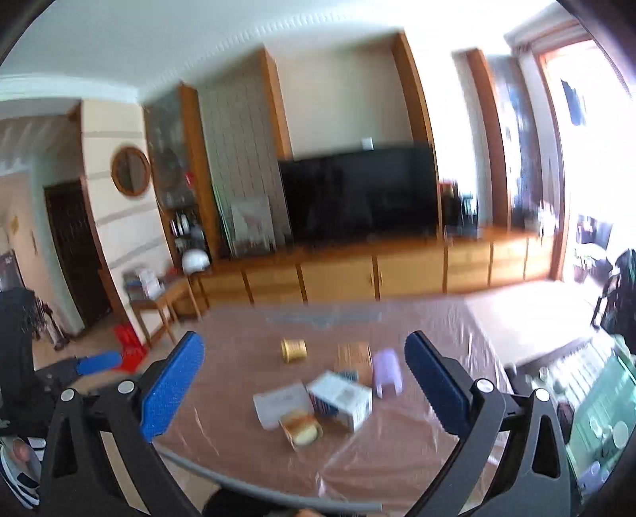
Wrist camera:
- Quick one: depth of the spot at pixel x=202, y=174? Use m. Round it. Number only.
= 2.1
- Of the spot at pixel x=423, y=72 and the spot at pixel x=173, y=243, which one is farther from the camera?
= spot at pixel x=173, y=243
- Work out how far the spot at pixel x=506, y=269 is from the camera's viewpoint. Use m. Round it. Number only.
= 1.7
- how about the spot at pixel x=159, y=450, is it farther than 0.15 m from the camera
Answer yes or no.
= Yes.
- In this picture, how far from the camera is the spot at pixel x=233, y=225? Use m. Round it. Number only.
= 2.4
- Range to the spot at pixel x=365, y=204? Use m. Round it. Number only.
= 1.8
